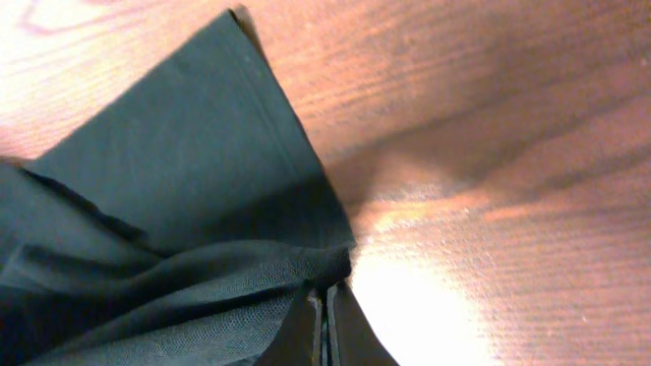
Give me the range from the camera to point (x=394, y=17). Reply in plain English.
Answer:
Point (x=394, y=17) has a depth from the camera of 189 mm.
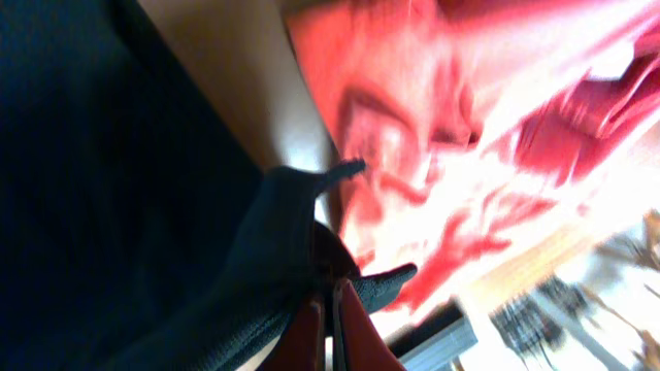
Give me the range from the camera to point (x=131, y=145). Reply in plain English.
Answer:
Point (x=131, y=145) has a depth from the camera of 186 mm.
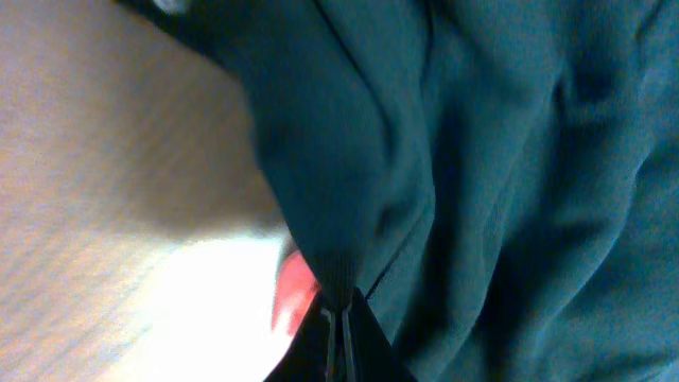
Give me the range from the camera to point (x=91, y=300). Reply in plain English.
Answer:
Point (x=91, y=300) has a depth from the camera of 123 mm.
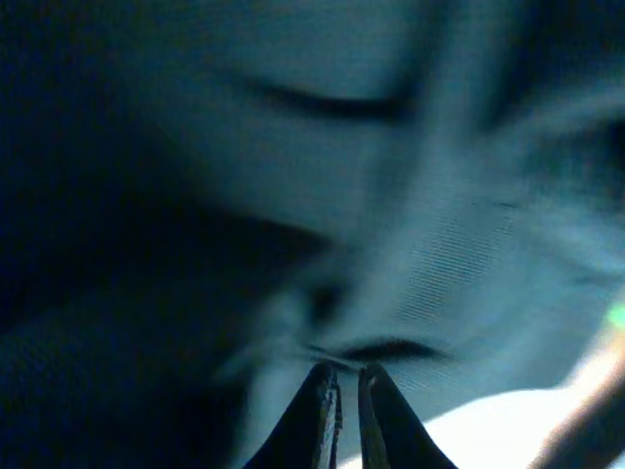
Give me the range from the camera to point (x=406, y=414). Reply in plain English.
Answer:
Point (x=406, y=414) has a depth from the camera of 69 mm.
